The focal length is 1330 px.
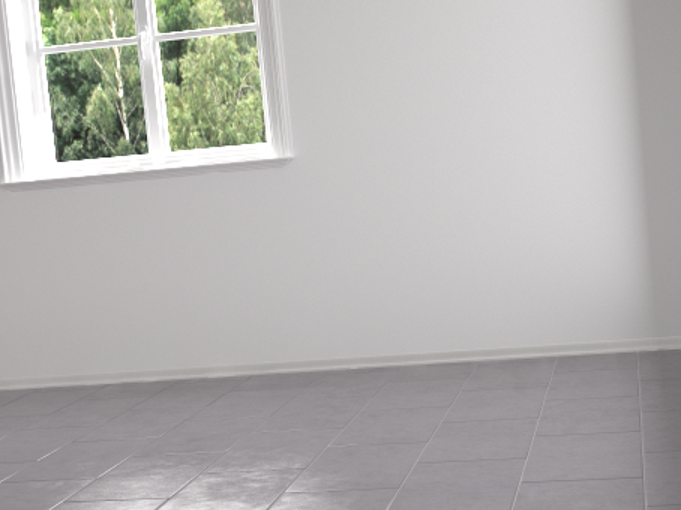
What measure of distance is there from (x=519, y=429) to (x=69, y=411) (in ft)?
6.06

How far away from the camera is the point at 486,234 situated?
512 centimetres

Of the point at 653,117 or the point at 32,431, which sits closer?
the point at 32,431

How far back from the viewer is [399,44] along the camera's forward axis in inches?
202

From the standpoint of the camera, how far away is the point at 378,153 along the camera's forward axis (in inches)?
204

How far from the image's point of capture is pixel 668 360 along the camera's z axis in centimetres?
477

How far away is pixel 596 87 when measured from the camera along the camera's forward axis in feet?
16.3

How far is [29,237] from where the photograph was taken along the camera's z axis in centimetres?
552

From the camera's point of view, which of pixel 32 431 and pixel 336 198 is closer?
pixel 32 431

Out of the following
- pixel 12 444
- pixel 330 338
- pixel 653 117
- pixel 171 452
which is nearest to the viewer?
pixel 171 452

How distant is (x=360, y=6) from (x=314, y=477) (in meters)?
2.23

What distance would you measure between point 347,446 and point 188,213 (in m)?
1.76

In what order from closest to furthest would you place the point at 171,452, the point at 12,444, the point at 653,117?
the point at 171,452 → the point at 12,444 → the point at 653,117

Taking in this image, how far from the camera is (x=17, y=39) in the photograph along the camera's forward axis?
219 inches

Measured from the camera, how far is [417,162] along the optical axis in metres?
5.15

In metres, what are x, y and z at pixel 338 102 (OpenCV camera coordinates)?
(-0.01, -0.59, 5.19)

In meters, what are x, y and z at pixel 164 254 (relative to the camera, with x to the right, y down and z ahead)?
(-0.71, 0.00, 5.40)

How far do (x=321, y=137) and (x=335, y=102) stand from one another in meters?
0.14

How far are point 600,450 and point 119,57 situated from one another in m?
2.94

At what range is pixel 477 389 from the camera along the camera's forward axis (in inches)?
180

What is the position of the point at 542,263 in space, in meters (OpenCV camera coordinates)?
(0.77, 0.03, 5.08)

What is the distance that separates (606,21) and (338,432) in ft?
6.35

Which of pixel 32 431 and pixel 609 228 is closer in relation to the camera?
pixel 32 431
